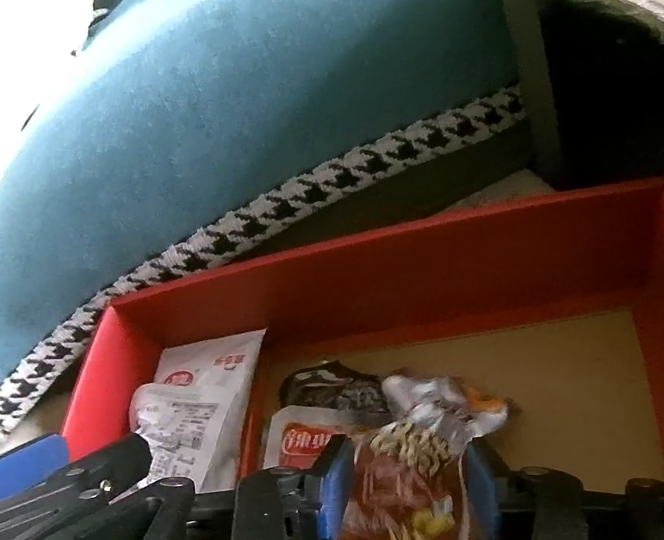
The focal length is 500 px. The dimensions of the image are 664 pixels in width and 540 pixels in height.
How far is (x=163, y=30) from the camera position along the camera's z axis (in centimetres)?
24.4

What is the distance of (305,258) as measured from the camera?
215 mm

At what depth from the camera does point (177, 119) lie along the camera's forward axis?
22.4 centimetres

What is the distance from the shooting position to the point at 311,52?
0.717 ft

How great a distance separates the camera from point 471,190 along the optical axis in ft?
0.954

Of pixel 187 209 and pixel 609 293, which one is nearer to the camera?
pixel 609 293

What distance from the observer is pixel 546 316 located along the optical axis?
8.37 inches

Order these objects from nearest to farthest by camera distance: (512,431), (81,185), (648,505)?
(648,505) → (512,431) → (81,185)

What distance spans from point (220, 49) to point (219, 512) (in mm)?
204

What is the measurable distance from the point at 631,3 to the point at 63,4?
0.565m

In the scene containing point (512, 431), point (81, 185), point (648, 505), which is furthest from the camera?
point (81, 185)

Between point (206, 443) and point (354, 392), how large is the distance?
0.240ft

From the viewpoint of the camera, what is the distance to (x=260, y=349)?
0.250 meters

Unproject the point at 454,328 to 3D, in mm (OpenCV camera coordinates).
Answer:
(57, 27, 229)

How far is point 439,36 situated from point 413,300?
0.128 meters

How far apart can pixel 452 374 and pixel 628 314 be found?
0.282 ft

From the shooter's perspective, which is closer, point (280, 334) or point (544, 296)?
point (544, 296)

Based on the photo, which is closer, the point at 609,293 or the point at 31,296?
the point at 609,293

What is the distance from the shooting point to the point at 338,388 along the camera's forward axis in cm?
22.7

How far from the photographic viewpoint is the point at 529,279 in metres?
0.201

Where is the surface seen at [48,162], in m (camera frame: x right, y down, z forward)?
(-0.152, -0.060, 0.233)

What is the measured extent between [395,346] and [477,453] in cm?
13.0

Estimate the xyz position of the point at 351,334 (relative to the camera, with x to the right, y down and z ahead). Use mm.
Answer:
(9, 31, 245)
